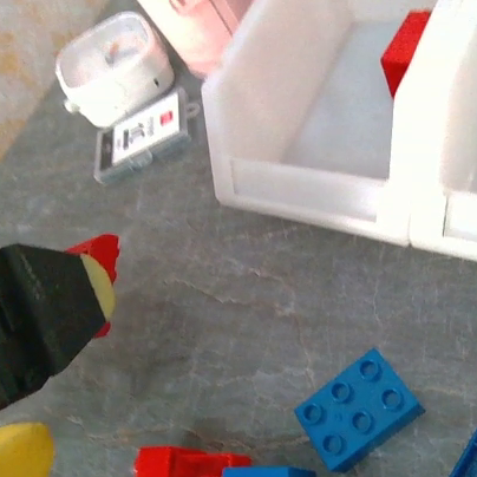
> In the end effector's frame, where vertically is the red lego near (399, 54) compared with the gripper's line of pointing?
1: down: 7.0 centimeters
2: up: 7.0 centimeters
2
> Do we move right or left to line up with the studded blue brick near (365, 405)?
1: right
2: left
1
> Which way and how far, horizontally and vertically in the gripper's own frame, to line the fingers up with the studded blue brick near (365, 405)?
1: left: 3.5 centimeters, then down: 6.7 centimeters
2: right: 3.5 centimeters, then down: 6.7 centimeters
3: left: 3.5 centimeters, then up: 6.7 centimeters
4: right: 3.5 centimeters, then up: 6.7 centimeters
2
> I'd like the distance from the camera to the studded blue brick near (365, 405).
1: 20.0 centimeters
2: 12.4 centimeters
1
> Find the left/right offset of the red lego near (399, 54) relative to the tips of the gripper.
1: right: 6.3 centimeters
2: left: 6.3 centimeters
1
